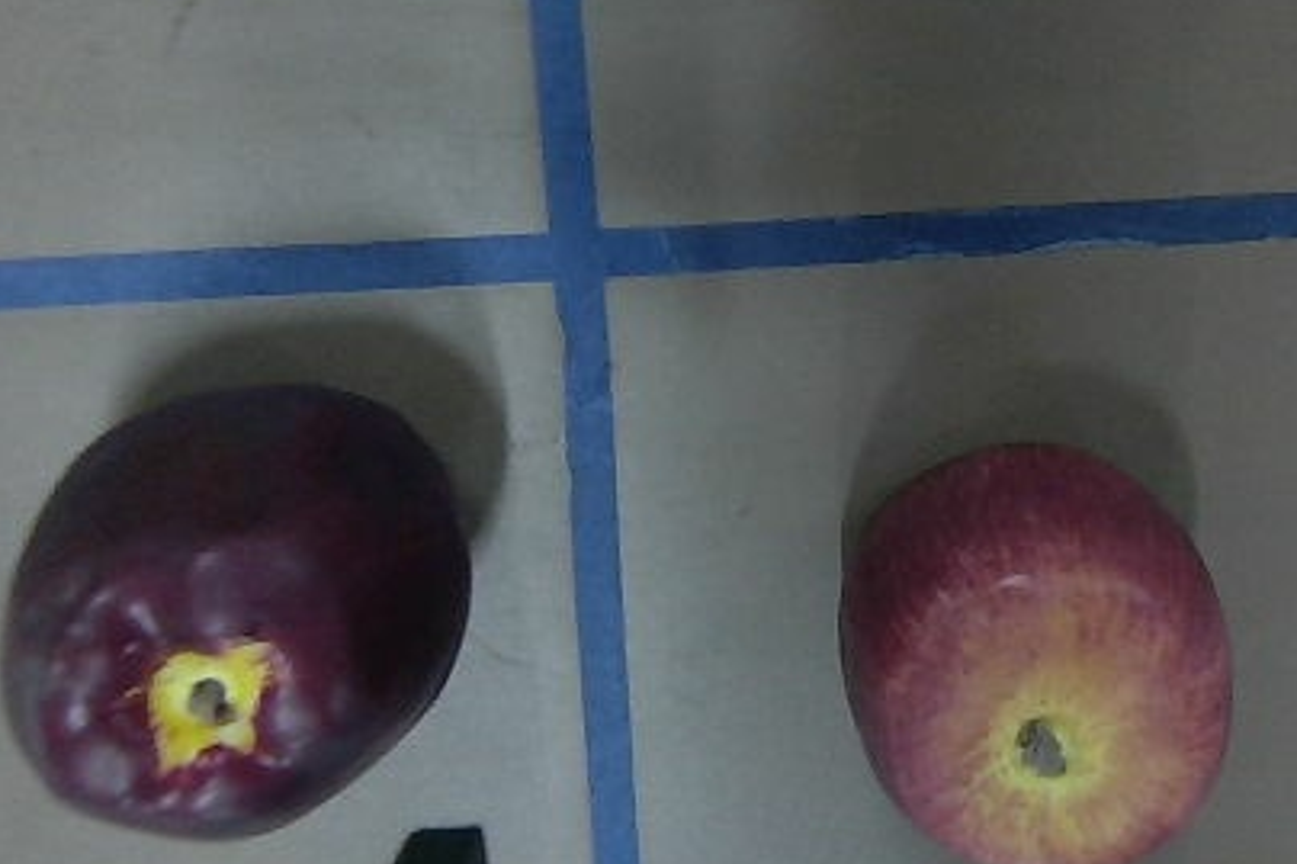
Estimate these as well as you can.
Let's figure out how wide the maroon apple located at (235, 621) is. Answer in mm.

Probably around 75 mm.

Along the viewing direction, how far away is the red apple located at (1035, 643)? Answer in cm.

Estimated at 26 cm.

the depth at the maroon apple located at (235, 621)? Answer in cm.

23 cm from the camera.

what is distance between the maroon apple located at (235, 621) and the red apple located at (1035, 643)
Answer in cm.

roughly 13 cm

